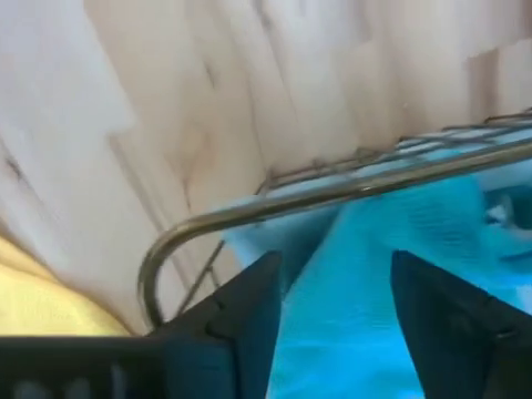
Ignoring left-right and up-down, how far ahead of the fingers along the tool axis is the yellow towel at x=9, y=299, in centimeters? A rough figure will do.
~8 centimeters
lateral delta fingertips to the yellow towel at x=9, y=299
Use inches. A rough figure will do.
left 7 inches
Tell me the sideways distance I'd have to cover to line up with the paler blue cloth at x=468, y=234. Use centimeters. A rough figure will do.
right 5 centimeters
